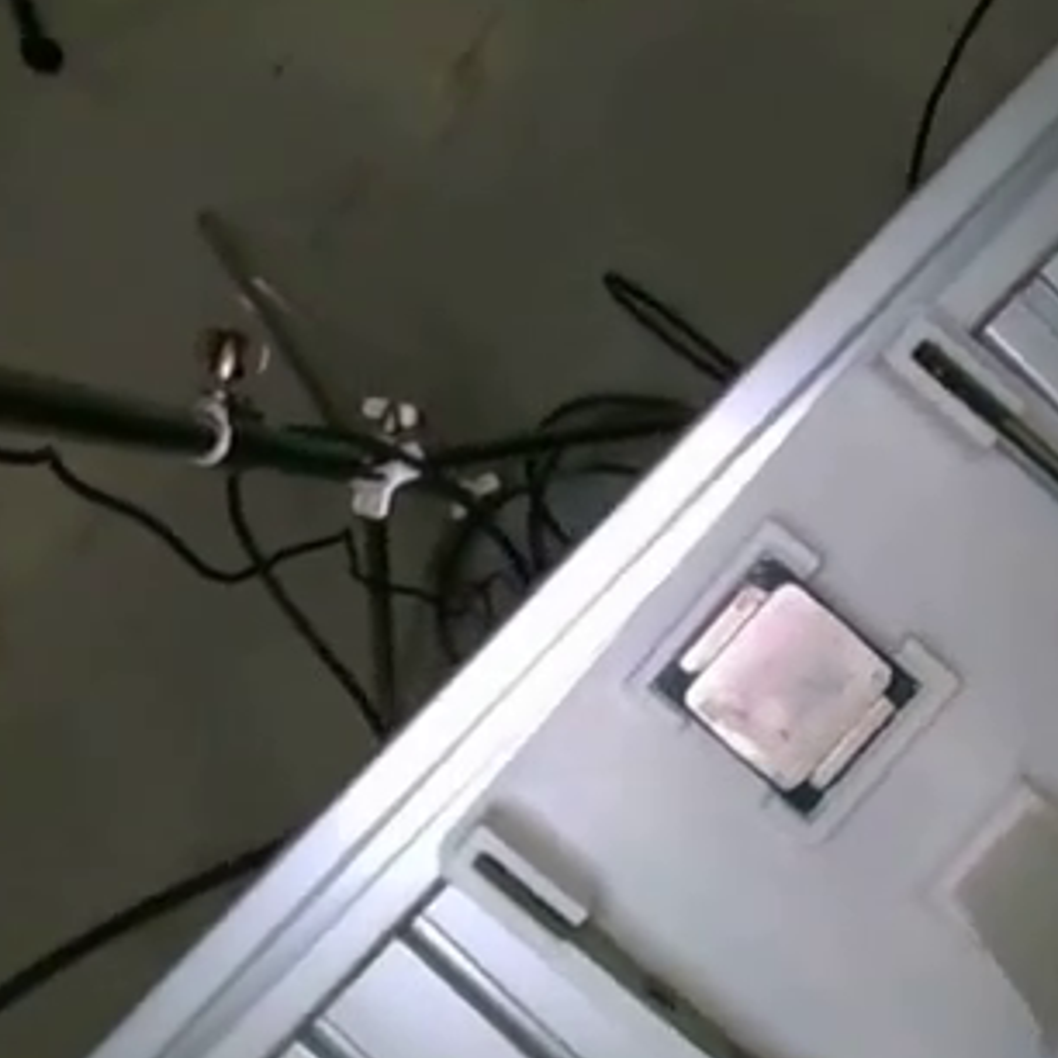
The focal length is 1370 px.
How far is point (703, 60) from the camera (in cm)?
121.5
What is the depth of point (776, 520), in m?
0.357
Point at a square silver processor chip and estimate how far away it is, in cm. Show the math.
Pixel: (783, 679)
Edge pixels: (713, 620), (862, 750)
Size in pixels = √((862 − 713)² + (750 − 620)²) = 198 px
Physical size ≈ 5.0 cm
Distance from the camera = focal length × physical size ÷ size in pixels = 1370 × 5.0 ÷ 198 = 34.6 cm
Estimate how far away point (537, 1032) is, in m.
0.371
